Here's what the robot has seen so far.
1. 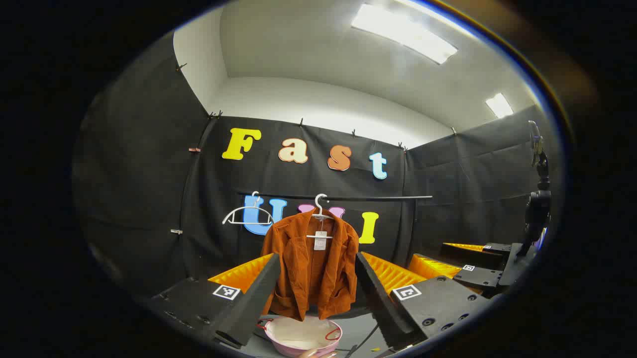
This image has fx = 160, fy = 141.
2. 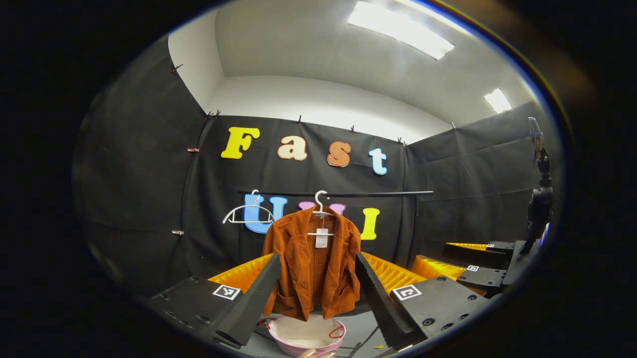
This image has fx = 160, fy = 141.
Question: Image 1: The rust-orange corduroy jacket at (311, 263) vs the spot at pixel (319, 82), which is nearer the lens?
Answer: the rust-orange corduroy jacket at (311, 263)

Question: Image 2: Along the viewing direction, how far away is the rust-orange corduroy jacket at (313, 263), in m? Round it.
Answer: roughly 0.6 metres

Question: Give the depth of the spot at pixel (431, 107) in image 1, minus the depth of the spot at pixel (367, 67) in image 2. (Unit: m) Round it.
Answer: 0.3 metres

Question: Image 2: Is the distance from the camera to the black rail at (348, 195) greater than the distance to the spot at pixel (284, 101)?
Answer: no

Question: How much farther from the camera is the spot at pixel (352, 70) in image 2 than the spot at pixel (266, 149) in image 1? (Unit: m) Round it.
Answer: 0.5 metres

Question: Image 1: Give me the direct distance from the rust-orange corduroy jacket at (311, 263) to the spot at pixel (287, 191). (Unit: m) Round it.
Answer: roughly 0.7 metres

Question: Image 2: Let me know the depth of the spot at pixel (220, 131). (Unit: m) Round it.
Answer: roughly 1.1 metres

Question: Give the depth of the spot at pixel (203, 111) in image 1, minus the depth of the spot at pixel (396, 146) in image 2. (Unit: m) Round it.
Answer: -0.5 metres

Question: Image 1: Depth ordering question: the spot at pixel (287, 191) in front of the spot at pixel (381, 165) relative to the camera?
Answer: yes

